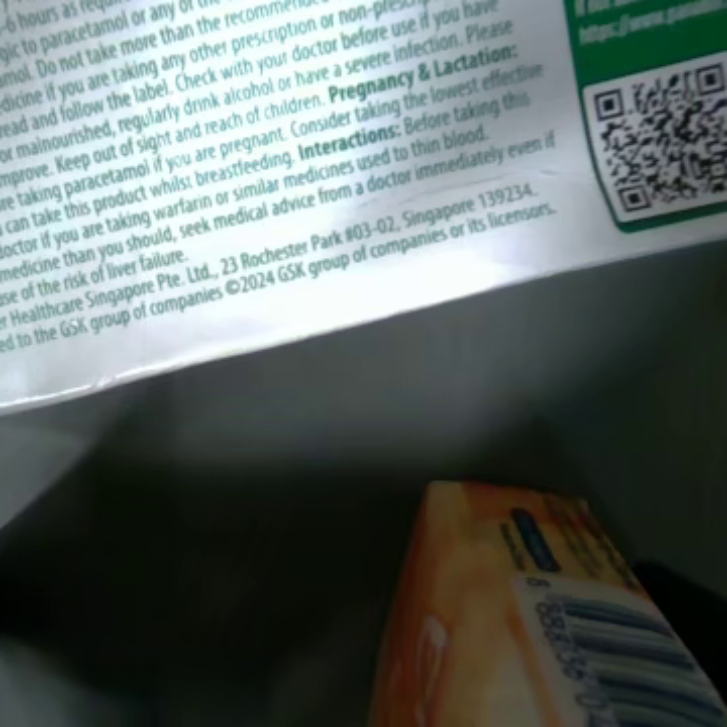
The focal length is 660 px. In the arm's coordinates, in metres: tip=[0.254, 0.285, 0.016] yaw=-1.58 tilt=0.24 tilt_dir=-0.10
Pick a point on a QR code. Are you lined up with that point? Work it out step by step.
QR code: pixel (667, 124)
Going straight down, the gripper lands at: (295, 590)
Offset right in the image: about 0.033 m
Offset up in the image: about 0.062 m
Image right, in the arm's axes = (cos(yaw), sin(yaw)) = (cos(-1.58), sin(-1.58)) = (-0.009, -1.000)
Image up, in the arm's axes = (-sin(yaw), cos(yaw)) = (1.000, -0.009)
Move = offset right * image right + offset up * image up = 0.033 * (-0.009, -1.000) + 0.062 * (1.000, -0.009) = (0.062, -0.034) m
Target = tip + move = (0.254, 0.285) + (0.062, -0.034) = (0.316, 0.251) m
Length of the move = sqrt(0.062^2 + (-0.034)^2) = 0.071 m
Lined up (within 0.02 m)? 0.071 >= 0.02, so no
